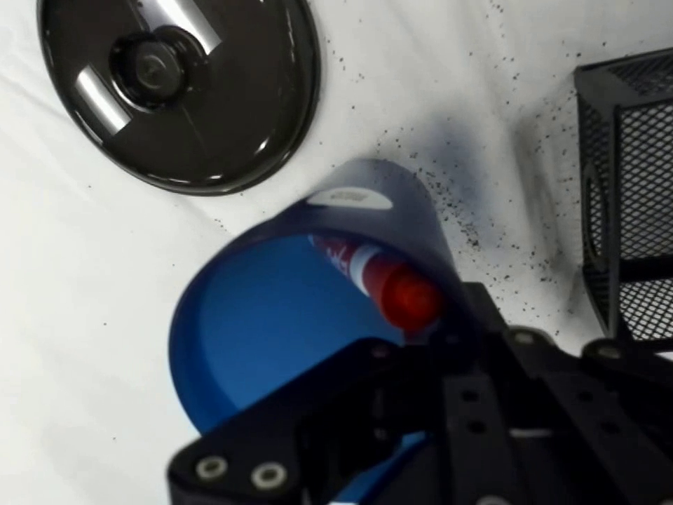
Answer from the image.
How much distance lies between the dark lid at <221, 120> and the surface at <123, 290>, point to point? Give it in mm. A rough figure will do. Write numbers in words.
One hundred twenty-six millimetres
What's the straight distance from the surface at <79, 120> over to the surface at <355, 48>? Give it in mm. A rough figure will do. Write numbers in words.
One hundred twenty-four millimetres
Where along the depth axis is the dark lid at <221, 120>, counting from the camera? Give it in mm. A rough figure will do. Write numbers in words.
Two hundred eighteen millimetres
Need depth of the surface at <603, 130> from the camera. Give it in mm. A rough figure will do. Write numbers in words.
One hundred sixty-four millimetres
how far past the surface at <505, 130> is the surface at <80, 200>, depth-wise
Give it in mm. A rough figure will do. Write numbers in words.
Fifty-three millimetres
